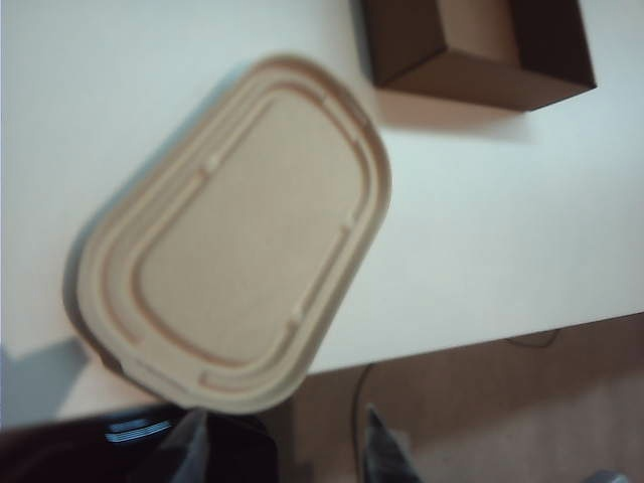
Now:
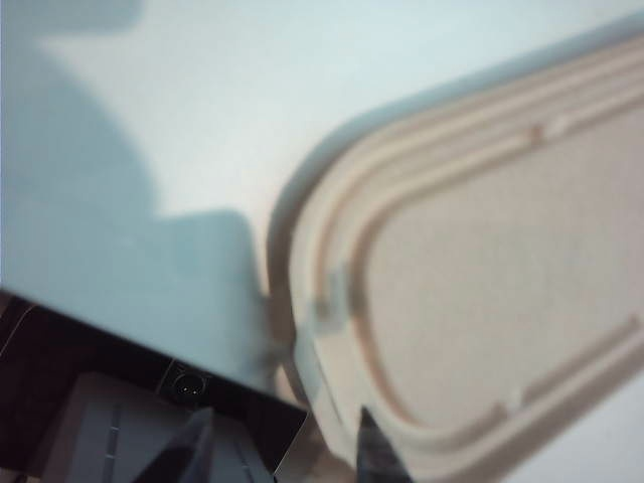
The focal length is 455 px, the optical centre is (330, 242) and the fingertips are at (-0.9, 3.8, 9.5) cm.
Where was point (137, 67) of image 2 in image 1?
out of view
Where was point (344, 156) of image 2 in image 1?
[84, 251]
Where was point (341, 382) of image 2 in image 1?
[175, 370]
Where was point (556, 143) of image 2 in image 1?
[218, 171]
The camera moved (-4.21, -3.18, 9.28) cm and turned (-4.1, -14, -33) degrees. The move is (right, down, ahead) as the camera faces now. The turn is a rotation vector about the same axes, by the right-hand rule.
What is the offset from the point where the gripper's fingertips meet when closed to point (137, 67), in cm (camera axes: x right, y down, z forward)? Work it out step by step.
Match in image 1: out of view, so can't triangulate
Estimated depth ≈ 11.1 cm
Right of the camera = (x - centre x) * depth / focal length = (137 - 330) * 11.1 / 455 = -4.7 cm
Down from the camera = (y - centre y) * depth / focal length = (67 - 242) * 11.1 / 455 = -4.3 cm
From the fingertips = (right, down, depth) - fingertips = (-4.7, -4.3, 11.1) - (-0.9, 3.8, 9.5) = (-3.8, -8.1, 1.6) cm
Would the fingertips close on that exact spot? no
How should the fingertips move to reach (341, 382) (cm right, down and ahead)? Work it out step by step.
Match in image 1: (175, 370)
Lens distortion: small
With the camera's turn undone = (175, 370) rotated by (4.1, 14, 33) degrees = (255, 263)
Parallax in y = 263 - 382 = -119 px
Pixels from centre = 263 - 242 = 21 px
Depth = (focal length * move down - pixels from centre * move ahead) / parallax = (455 * (-3.18) - 21 * 9.28) / (-119) = (-1446.9 - 194.88) / (-119) = -1641.78 / (-119) = 13.8 cm
Right of the camera = (x - centre x) * depth / focal length = (341 - 330) * 13.8 / 455 = 0.3 cm
Down from the camera = (y - centre y) * depth / focal length = (382 - 242) * 13.8 / 455 = 4.2 cm
From the fingertips = (right, down, depth) - fingertips = (0.3, 4.2, 13.8) - (-0.9, 3.8, 9.5) = (1.2, 0.4, 4.3) cm
Would the fingertips close on that exact spot? no
